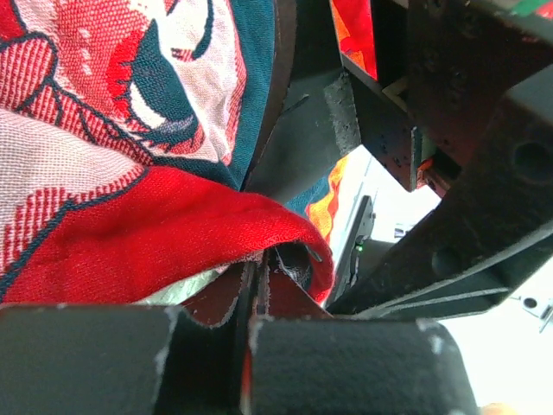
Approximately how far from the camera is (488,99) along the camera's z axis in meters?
0.079

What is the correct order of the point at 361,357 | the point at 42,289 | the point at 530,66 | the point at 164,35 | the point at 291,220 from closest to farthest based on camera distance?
the point at 361,357, the point at 530,66, the point at 42,289, the point at 291,220, the point at 164,35

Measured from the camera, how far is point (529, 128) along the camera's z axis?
0.179 ft

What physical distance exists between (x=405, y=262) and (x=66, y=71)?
12.2cm

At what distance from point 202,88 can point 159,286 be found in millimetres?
120

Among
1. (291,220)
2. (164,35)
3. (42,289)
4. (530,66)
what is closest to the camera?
(530,66)

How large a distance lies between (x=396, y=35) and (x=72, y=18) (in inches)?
4.32

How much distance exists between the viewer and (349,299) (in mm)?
113

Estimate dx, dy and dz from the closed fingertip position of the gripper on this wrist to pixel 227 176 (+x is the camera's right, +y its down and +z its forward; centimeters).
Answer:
(-1.8, -3.4, 2.0)

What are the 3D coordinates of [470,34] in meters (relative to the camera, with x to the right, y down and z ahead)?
(0.042, -0.038, 0.072)

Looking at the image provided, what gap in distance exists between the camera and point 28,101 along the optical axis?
10.0 cm

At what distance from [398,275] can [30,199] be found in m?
0.103

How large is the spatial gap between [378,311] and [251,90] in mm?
162

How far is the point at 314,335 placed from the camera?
32mm

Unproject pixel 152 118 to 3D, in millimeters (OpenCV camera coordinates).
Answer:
(-47, -35, 130)

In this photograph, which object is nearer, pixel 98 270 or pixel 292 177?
pixel 98 270

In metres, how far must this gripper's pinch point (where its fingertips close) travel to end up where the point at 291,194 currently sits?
0.040

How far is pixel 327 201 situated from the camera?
14.83 inches

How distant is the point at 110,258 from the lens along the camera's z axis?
97 mm

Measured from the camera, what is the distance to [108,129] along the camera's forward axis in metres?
0.120

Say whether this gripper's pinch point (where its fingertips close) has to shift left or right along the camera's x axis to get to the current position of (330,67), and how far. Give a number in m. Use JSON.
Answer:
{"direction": "right", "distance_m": 0.027}

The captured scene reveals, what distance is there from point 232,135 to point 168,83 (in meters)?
0.078

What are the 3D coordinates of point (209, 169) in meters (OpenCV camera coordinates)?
(-0.030, -0.019, 0.157)

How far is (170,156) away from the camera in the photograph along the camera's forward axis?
0.140 metres

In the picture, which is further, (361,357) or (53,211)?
(53,211)

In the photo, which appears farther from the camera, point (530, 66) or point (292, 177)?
point (292, 177)

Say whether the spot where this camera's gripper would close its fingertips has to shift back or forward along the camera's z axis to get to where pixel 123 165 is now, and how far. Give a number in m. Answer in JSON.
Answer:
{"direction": "back", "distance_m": 0.039}
